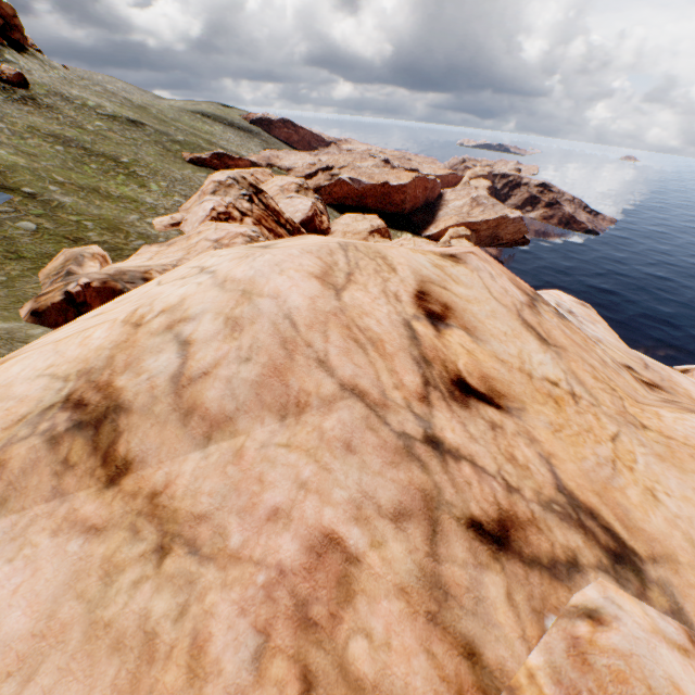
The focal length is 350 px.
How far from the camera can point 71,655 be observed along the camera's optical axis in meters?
2.34

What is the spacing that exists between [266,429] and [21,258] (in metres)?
32.9

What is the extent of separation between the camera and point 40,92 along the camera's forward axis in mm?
53844

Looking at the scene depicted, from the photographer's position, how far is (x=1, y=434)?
138 inches

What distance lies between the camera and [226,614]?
2467mm

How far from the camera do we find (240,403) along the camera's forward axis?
367 centimetres

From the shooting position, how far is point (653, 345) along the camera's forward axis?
51.5m

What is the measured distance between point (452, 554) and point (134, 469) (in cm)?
298

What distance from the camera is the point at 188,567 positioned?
269 cm

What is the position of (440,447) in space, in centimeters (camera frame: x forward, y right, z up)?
(363, 97, -105)

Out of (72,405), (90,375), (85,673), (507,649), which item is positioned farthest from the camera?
(90,375)

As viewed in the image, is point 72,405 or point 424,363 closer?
point 72,405

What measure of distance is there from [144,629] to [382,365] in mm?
3186

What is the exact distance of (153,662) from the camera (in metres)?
2.29

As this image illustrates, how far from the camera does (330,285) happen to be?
508 cm

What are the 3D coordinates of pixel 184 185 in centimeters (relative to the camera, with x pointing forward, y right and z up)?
(5097, -2397, 2381)

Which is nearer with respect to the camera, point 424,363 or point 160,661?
point 160,661

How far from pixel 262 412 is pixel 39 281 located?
29871mm

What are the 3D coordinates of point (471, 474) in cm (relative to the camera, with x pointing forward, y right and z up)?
(348, 125, -127)

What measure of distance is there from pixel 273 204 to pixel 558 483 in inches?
1901

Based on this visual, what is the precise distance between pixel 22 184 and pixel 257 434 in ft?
146

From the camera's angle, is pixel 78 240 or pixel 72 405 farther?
pixel 78 240

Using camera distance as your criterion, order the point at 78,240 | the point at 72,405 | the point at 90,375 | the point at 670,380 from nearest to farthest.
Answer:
the point at 72,405
the point at 90,375
the point at 670,380
the point at 78,240
